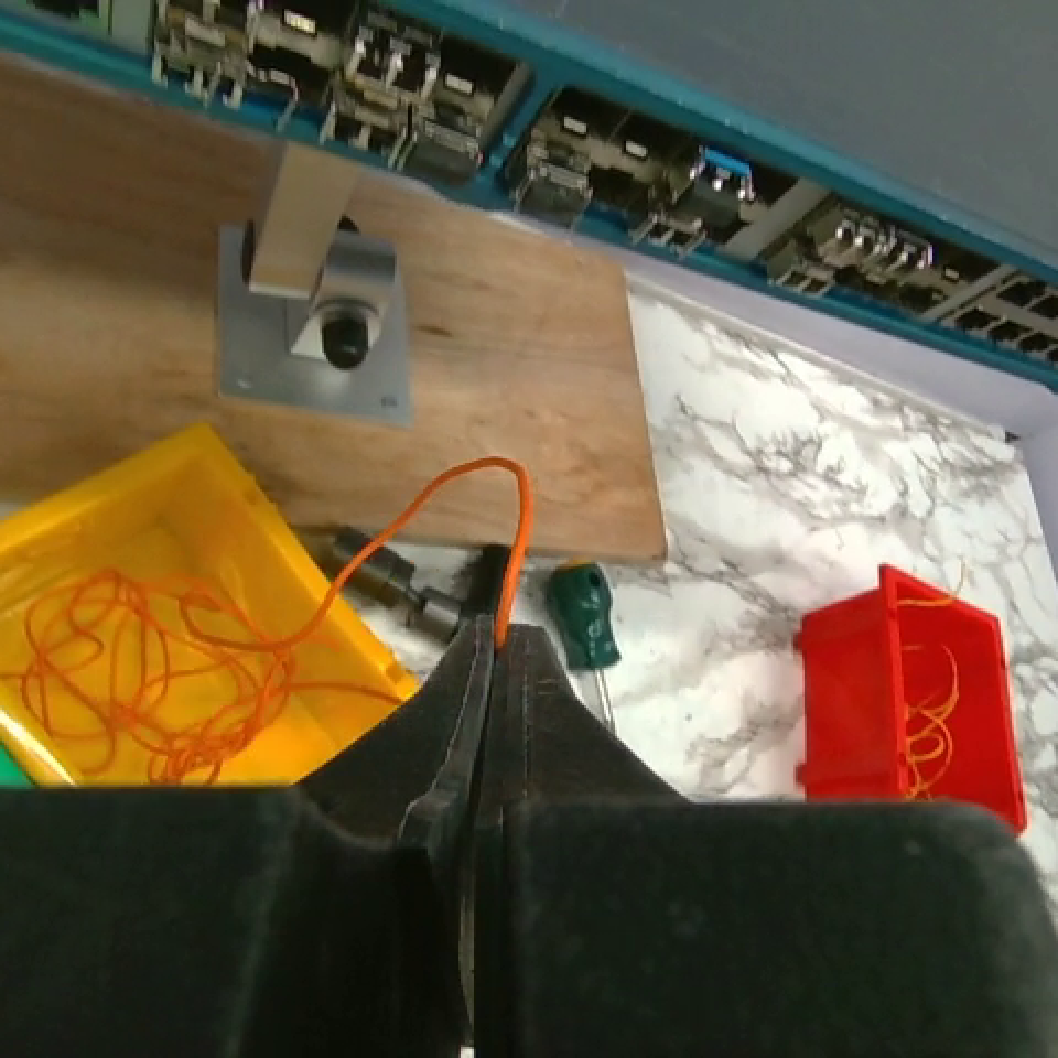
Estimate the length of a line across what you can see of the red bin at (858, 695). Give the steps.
True size ≈ 13.3 cm
Opposite edges: (806, 702), (1009, 698)
Apparent size = √((1009 - 806)² + (702 - 698)²) = 203 px
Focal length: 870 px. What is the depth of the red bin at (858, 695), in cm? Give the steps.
Distance from the camera = focal length · true size / apparent size = 870 · 13.3 / 203 = 57.0 cm
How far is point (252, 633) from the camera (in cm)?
38.3
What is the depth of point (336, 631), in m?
0.34
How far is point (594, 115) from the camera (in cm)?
16.4
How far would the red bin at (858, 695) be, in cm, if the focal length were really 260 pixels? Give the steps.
Distance from the camera = focal length · true size / apparent size = 260 · 13.3 / 203 = 17.0 cm
